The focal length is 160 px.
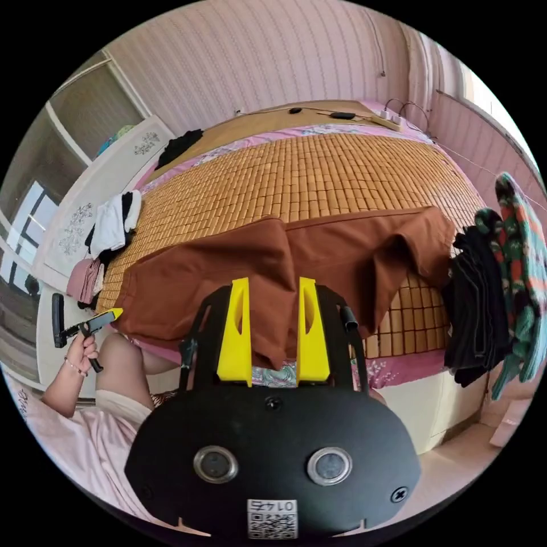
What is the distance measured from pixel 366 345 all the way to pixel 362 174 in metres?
0.465

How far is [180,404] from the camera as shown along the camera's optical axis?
4.1 cm

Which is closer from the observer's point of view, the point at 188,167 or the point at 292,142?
the point at 292,142

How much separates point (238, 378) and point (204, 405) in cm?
1.9

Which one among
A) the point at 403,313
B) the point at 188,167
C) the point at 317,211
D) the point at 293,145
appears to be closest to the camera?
the point at 403,313

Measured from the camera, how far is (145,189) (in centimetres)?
90.8

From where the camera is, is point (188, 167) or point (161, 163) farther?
point (161, 163)

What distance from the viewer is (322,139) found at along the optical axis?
504 millimetres

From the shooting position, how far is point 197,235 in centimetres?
44.3

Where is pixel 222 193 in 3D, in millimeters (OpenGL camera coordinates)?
(-189, 309, -502)

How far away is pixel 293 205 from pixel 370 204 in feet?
0.647

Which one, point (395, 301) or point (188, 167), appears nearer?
point (395, 301)

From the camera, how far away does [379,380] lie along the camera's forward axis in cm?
21.4

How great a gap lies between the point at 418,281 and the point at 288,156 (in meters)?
0.577

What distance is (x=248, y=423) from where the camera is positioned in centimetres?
3.9

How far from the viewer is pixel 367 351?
8.85 inches

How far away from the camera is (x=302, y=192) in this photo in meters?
0.399

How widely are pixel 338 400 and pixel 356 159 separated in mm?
624

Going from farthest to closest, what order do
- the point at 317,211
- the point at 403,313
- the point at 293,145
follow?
1. the point at 293,145
2. the point at 317,211
3. the point at 403,313

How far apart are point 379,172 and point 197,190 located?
68.5 centimetres

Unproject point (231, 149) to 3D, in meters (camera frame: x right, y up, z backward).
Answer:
(-0.241, 0.707, -0.674)

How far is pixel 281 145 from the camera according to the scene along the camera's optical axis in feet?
1.801

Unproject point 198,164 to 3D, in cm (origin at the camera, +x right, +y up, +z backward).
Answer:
(-44.6, 66.4, -71.5)
